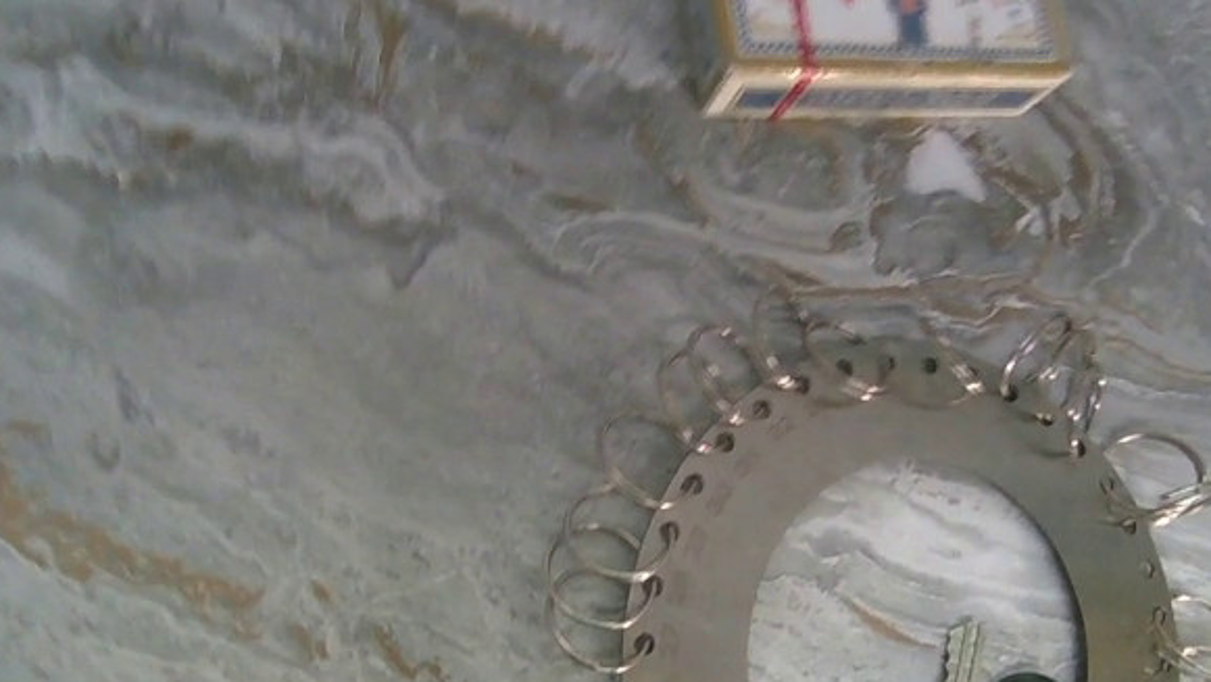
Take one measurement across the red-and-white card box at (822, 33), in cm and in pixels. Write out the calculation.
Real size ~ 9.1 cm
Opposite edges: (686, 33), (1066, 33)
Apparent size = 1066 - 686 = 380 px
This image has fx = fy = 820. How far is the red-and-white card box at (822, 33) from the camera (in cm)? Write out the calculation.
Distance from the camera = focal length * real size / apparent size = 820 * 9.1 / 380 = 19.6 cm
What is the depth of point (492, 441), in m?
0.168
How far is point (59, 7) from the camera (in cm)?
15.8
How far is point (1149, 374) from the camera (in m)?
0.208
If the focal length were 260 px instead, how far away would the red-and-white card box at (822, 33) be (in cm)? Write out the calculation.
Distance from the camera = focal length * real size / apparent size = 260 * 9.1 / 380 = 6.2 cm
